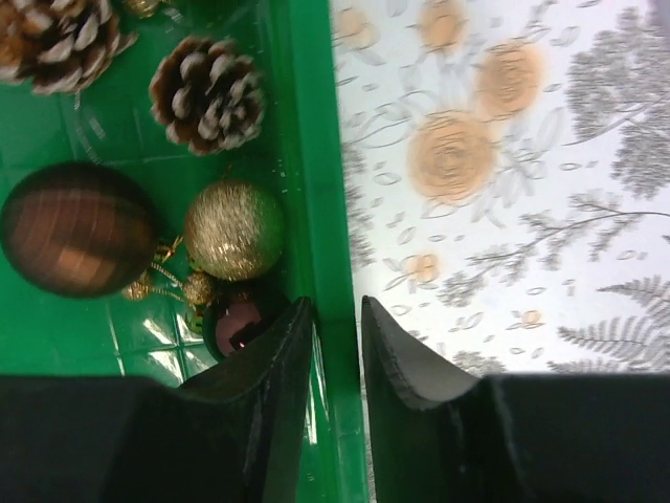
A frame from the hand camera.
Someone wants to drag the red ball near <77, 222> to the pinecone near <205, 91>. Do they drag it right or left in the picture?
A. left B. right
B.
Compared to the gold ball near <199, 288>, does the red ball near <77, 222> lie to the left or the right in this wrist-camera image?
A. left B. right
A.
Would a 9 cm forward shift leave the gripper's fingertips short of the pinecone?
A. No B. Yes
A.
